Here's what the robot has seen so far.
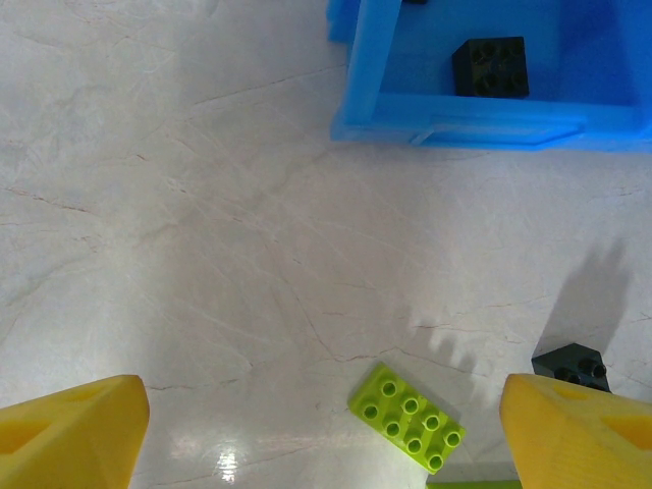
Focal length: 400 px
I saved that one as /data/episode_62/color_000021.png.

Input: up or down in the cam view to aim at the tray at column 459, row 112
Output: up
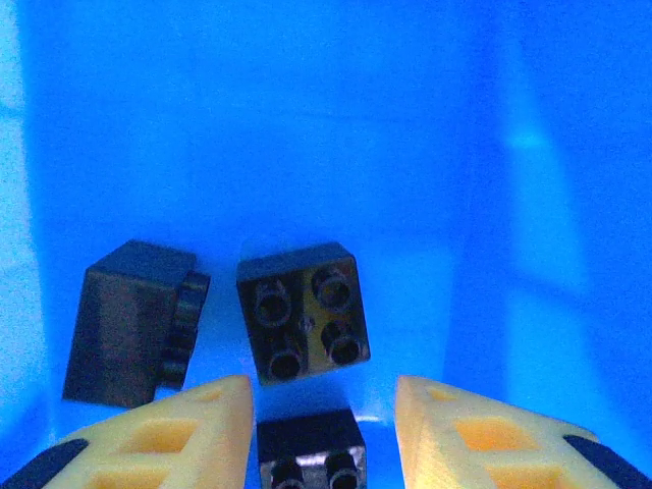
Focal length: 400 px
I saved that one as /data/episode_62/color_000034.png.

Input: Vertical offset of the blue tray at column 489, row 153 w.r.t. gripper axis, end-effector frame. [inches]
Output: 2 up
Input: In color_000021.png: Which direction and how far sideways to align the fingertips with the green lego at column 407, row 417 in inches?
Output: 2 to the right
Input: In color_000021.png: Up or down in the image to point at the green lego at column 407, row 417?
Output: down
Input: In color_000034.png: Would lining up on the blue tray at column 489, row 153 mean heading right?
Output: Yep
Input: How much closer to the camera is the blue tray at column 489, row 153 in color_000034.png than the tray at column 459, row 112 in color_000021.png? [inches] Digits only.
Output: 2
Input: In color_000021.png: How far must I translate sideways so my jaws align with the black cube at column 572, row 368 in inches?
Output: 6 to the right
